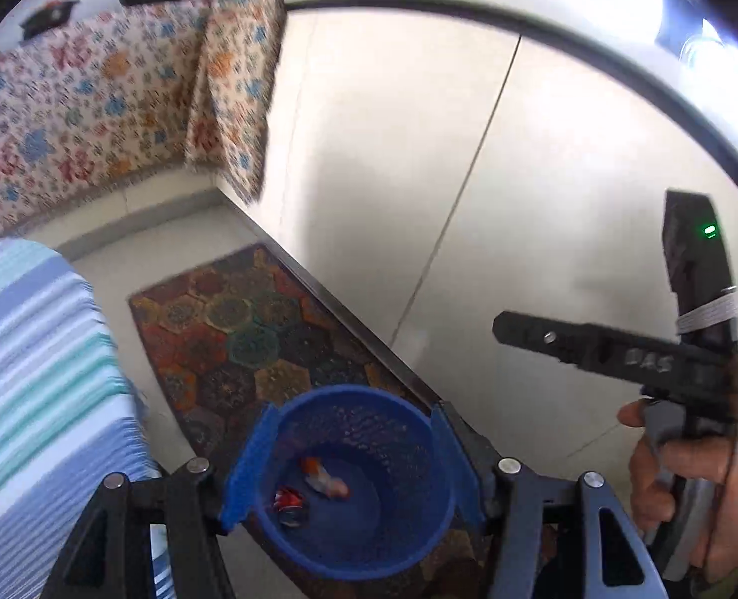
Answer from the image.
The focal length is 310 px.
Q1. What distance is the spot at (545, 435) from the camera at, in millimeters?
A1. 437mm from the camera.

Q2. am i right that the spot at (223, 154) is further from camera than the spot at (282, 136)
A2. yes

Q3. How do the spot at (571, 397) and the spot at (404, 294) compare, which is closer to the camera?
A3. Pretty sure it's the spot at (571, 397).

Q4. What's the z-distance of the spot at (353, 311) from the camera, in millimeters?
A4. 704mm or so.

